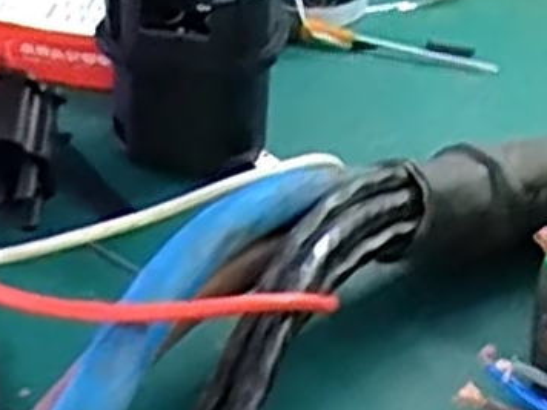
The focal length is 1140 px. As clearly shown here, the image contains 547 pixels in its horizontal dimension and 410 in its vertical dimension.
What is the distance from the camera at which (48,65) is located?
1.662 feet

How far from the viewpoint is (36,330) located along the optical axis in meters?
0.370

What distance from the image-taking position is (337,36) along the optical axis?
587 millimetres

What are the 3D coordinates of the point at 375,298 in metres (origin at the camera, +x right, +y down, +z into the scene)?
(0.036, 0.033, 0.407)

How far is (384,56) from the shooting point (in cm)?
58.2

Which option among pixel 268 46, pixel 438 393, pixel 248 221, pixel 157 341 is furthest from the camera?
pixel 268 46

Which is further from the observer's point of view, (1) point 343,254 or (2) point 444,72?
(2) point 444,72

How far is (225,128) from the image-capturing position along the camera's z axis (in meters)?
0.466

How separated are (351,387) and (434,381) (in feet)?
0.096

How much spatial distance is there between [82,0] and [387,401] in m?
0.260

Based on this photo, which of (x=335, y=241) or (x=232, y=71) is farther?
(x=232, y=71)

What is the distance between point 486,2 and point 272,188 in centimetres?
33.4

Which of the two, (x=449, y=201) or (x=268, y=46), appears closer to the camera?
(x=449, y=201)

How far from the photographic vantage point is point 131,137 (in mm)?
461

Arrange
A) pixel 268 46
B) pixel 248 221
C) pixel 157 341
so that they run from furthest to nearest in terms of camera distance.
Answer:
pixel 268 46
pixel 248 221
pixel 157 341

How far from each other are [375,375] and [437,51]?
252mm

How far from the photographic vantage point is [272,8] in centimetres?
44.0

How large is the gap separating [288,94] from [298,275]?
0.726 feet

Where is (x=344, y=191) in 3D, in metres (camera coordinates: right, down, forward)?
(0.023, -0.004, 0.367)

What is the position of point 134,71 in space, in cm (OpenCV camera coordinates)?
(-5.3, -5.1, 43.1)

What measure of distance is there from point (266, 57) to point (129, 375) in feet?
0.625

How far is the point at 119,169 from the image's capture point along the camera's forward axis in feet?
1.544

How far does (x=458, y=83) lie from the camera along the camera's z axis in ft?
1.862
